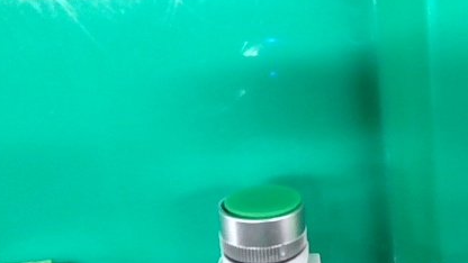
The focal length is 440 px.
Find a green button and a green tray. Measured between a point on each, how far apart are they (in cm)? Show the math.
Green button: at (269, 200), depth ~ 14.0 cm
Green tray: at (252, 41), depth ~ 15.0 cm
Gap across the image ~ 5.5 cm
Depth gap = 15.0 - 14.0 = 1.0 cm
Straight-line distance = sqrt(gap across the image**2 + depth gap**2) = sqrt(5.5**2 + 1.0**2) = 5.6 cm
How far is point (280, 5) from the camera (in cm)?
14.7
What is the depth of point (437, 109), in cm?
13.1
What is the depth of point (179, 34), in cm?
14.9
